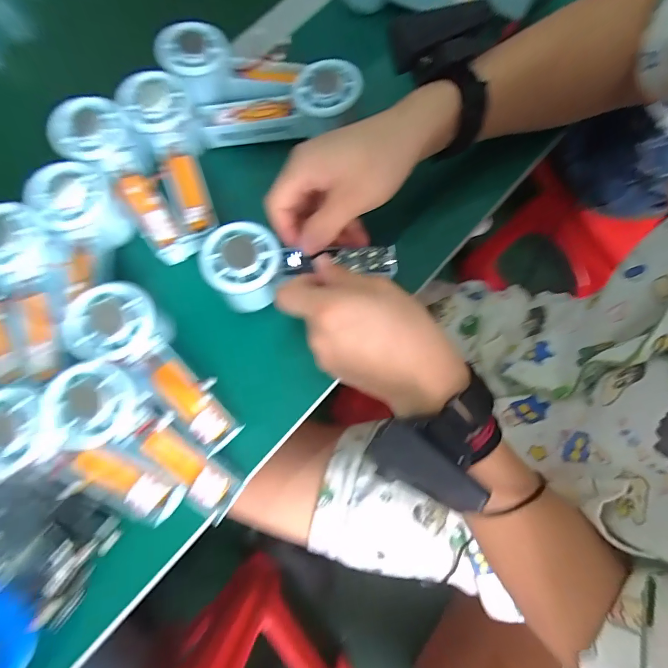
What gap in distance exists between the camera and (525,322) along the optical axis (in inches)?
18.09

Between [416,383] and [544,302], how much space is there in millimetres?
316

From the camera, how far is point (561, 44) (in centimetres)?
29.1

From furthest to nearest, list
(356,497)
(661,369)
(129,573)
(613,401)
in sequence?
1. (356,497)
2. (129,573)
3. (613,401)
4. (661,369)

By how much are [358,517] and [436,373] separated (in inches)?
9.83

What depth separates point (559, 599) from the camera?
9.79 inches

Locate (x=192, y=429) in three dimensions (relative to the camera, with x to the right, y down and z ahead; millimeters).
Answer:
(-106, 71, 275)

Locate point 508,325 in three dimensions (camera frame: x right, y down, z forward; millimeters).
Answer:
(213, -10, 448)

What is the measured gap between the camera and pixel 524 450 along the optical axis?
370 millimetres

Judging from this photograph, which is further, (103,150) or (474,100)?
(103,150)

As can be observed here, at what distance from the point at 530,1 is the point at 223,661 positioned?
0.960m

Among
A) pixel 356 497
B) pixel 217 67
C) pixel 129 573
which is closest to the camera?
pixel 129 573

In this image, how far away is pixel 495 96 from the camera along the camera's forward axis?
0.282 m

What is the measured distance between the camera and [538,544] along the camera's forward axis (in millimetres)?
269

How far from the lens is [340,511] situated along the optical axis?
16.29 inches

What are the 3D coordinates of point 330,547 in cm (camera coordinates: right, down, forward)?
(-0.4, 25.0, 43.0)

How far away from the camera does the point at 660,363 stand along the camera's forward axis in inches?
8.88

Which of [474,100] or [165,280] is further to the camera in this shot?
[165,280]

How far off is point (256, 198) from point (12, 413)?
281mm

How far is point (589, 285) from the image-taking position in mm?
745

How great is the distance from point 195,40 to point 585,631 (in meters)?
0.544

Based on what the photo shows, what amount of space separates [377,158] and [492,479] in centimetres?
23.2

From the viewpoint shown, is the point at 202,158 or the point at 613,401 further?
the point at 202,158
